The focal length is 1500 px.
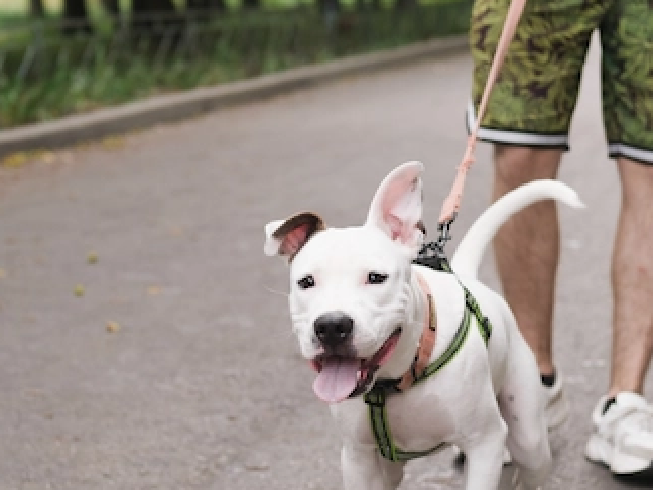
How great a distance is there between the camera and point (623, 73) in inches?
163

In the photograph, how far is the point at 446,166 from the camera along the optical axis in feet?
34.8

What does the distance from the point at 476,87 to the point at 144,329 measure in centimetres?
225

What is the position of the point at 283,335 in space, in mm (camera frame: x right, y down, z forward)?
(-169, 353, 5824)

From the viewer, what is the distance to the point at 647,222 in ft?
14.0

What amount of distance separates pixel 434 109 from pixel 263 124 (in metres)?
1.80

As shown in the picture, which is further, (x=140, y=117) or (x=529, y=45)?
(x=140, y=117)

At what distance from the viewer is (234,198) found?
9.36m

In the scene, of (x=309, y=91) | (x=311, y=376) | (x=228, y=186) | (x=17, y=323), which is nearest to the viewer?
(x=311, y=376)

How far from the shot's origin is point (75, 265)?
289 inches

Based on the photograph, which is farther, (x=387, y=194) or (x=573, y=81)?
(x=573, y=81)

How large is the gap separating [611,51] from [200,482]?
1.64 m

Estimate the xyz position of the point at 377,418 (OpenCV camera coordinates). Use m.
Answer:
(0.10, 0.33, 2.88)

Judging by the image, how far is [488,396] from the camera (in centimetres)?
297

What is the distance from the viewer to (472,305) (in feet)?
9.85

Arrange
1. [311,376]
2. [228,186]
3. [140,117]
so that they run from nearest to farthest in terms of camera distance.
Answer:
[311,376], [228,186], [140,117]

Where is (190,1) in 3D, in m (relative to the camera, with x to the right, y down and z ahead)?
(-2.42, -4.32, 26.77)

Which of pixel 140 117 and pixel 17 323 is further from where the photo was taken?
pixel 140 117

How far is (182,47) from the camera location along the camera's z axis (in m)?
17.1

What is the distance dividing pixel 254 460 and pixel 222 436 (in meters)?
0.27

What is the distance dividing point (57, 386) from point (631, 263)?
205cm

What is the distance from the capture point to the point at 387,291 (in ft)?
8.74

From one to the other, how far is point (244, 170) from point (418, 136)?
229 cm
